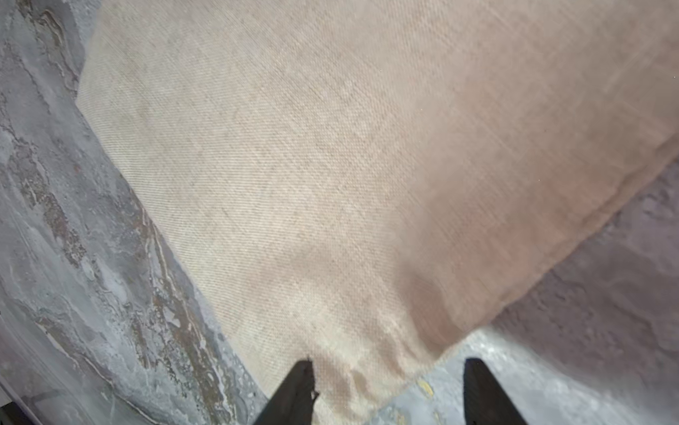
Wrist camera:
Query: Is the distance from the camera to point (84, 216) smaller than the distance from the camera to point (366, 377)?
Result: No.
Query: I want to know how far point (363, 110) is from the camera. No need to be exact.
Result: 12 cm.
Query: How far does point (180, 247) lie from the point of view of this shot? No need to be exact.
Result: 20 cm.
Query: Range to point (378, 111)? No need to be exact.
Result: 11 cm.
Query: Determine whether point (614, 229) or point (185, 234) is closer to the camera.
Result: Point (614, 229).
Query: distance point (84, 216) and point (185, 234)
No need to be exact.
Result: 11 cm.
